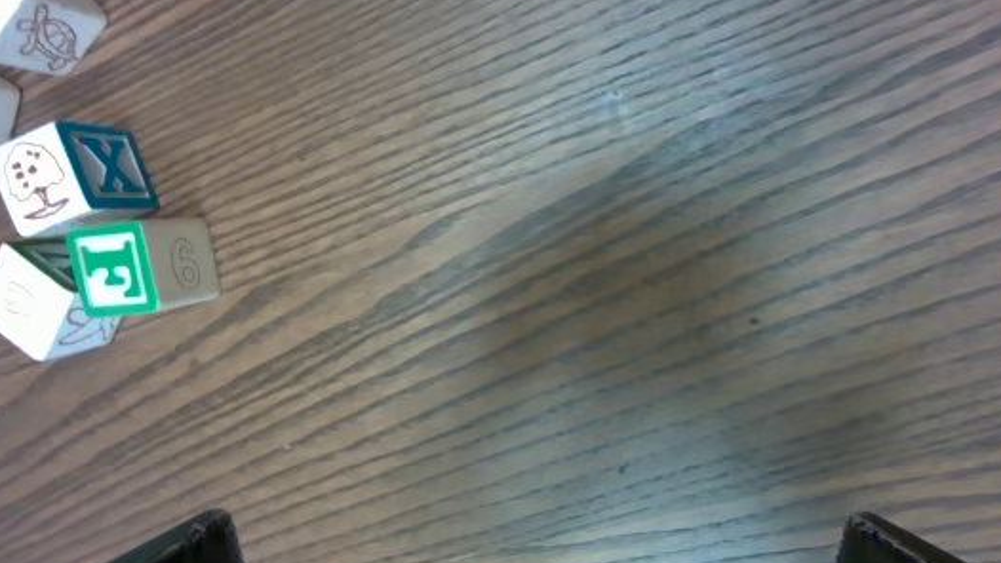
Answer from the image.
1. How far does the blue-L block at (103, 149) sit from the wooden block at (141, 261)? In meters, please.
0.046 meters.
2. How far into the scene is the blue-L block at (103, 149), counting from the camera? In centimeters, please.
20.7 centimeters.
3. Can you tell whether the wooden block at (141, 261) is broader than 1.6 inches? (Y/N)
N.
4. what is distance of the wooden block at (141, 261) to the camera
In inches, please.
7.7 inches.
